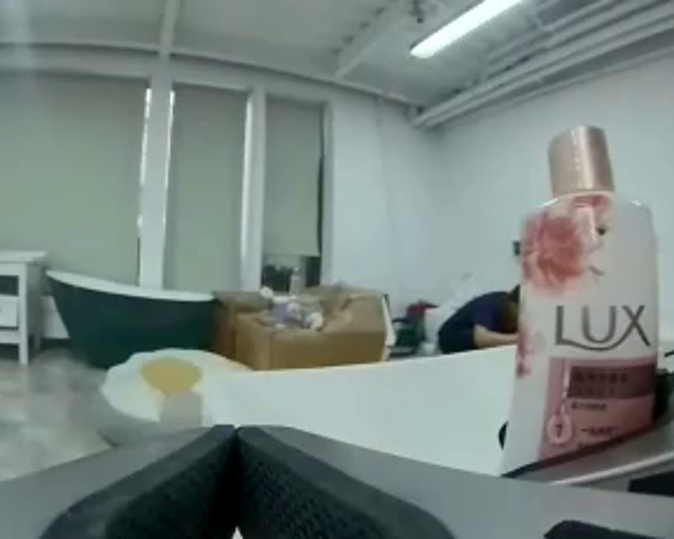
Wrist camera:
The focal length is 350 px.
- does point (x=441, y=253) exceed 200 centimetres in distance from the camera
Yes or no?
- Yes.
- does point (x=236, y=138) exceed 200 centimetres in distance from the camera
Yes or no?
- Yes.
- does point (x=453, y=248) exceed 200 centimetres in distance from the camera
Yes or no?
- Yes.
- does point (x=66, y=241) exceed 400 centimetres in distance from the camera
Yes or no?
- No.
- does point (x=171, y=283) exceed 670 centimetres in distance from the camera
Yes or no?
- No.
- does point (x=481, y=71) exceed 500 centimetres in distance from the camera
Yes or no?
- No.
